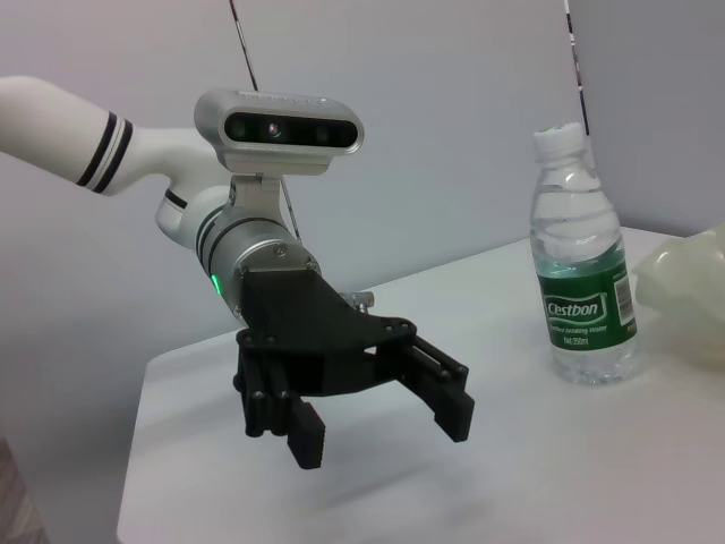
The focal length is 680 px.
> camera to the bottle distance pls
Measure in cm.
45.1 cm, roughly.
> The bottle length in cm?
Somewhere around 17.6 cm.
